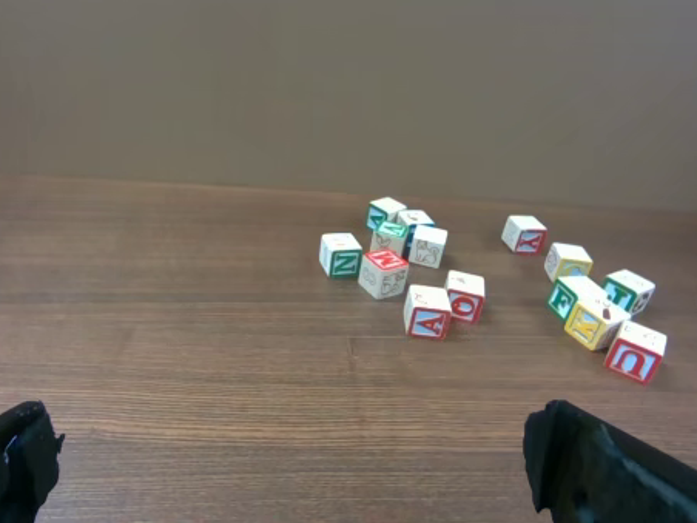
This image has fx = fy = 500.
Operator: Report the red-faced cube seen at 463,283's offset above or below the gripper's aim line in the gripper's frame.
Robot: down: 13 centimetres
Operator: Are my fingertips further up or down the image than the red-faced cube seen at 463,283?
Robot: down
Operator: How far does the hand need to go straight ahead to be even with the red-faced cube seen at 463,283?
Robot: 29 centimetres
